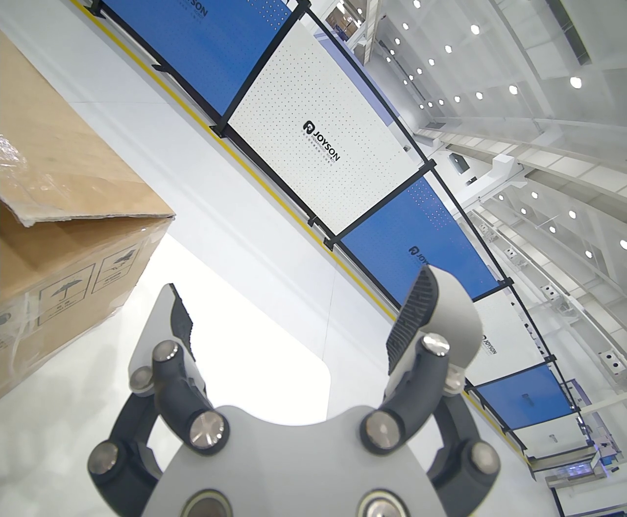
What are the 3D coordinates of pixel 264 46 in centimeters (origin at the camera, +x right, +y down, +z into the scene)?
(-27.6, -146.6, 151.5)

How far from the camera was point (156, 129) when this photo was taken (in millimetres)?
1551

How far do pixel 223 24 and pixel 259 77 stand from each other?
42.6 cm

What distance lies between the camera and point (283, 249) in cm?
181.3

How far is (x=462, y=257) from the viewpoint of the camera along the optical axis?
2234 millimetres

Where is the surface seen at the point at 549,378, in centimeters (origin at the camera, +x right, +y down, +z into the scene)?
(299.6, 143.1, 266.2)

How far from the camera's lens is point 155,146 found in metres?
1.444

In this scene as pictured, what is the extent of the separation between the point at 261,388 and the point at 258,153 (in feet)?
6.324

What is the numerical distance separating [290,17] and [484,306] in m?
3.052

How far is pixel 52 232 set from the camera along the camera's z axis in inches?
5.10

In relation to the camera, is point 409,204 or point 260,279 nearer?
point 260,279

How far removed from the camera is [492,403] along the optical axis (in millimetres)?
3059

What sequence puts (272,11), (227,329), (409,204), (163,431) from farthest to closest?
(409,204) → (272,11) → (227,329) → (163,431)

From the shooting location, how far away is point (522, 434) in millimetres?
3329

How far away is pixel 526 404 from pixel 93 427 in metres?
4.515

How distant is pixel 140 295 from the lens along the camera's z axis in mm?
295

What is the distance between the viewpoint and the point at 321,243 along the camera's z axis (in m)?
2.356

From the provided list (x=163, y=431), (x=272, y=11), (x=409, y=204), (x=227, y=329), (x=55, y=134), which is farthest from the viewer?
(x=409, y=204)

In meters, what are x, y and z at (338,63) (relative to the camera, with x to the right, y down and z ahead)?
(0.222, -1.310, 1.486)

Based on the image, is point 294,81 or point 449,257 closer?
point 294,81

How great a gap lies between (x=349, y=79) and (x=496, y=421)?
14.979 feet

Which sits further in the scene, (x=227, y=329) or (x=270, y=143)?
(x=270, y=143)

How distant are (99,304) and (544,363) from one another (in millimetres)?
4015
